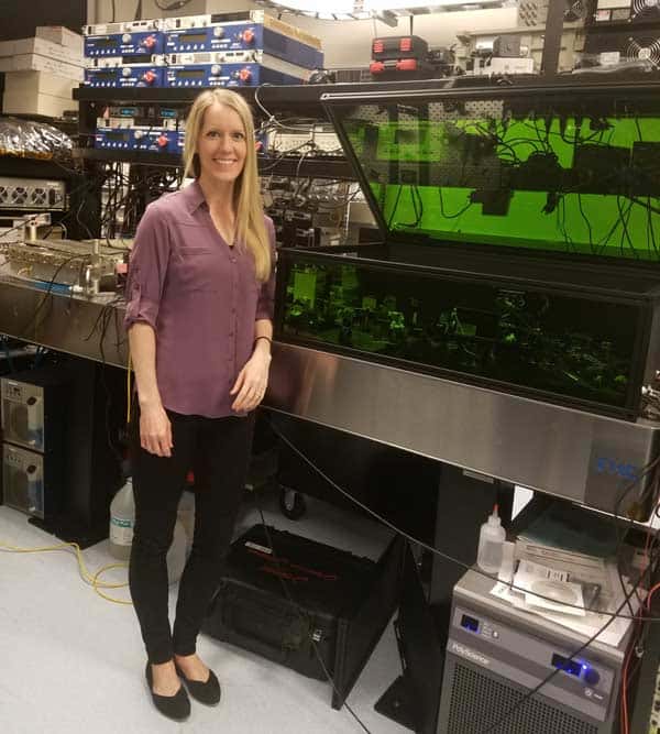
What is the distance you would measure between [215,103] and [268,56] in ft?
2.74

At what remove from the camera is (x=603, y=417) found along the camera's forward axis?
1239mm

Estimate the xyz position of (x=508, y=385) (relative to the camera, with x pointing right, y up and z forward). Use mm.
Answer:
(363, -38, 1374)

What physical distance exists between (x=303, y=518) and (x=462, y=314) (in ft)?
4.90

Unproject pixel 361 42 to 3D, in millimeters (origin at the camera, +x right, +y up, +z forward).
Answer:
(176, 1823, 3797)

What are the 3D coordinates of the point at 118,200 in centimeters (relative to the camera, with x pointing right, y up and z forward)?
(-91, 72, 291)

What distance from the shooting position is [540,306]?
1.36m

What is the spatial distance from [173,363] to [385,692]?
1.02 meters

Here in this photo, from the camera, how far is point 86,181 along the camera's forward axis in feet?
9.53

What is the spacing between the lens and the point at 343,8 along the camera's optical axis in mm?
1864

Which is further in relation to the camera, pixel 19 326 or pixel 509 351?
pixel 19 326

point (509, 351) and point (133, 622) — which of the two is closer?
point (509, 351)

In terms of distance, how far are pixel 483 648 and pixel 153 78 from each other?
2.04m

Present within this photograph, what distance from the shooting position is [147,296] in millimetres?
1374

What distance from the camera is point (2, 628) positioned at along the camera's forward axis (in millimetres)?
1856

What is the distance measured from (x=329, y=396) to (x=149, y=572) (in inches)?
22.8

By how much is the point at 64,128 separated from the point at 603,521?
9.40 feet

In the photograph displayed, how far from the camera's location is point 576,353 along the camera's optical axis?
1.37 meters

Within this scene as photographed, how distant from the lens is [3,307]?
2344mm

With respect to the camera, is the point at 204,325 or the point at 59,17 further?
the point at 59,17

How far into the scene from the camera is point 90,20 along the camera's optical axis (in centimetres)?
372

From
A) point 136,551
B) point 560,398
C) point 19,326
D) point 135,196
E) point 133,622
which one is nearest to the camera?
point 560,398

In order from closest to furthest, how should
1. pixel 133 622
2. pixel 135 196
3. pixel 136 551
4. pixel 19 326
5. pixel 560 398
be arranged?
pixel 560 398 < pixel 136 551 < pixel 133 622 < pixel 19 326 < pixel 135 196
